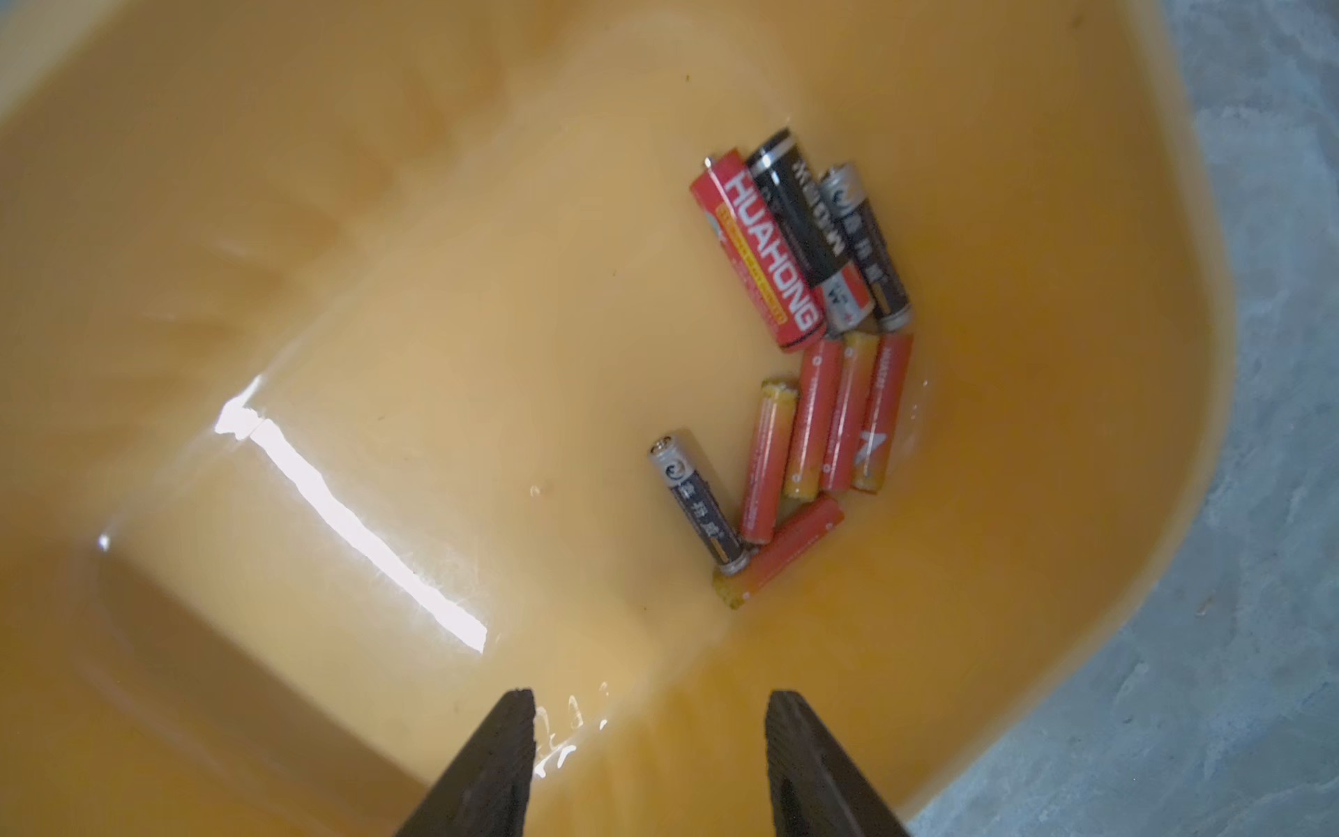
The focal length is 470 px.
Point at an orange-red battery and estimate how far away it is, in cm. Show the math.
Pixel: (778, 399)
Endpoints: (754, 543), (781, 381)
Size in the image = √((781 - 754)² + (543 - 381)²) = 164 px
Actual size ≈ 4.5 cm
Distance from the camera = focal length · actual size / size in the image = 470 · 4.5 / 164 = 12.9 cm
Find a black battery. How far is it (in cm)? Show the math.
Pixel: (690, 489)
Endpoints: (658, 441), (741, 570)
Size in the image = √((741 - 658)² + (570 - 441)²) = 153 px
Actual size ≈ 4.4 cm
Distance from the camera = focal length · actual size / size in the image = 470 · 4.4 / 153 = 13.5 cm
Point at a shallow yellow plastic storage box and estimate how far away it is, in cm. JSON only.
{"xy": [374, 300], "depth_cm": 11.7}
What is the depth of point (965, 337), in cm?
12.4
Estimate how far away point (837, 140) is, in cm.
11.8
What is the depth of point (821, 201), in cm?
12.0
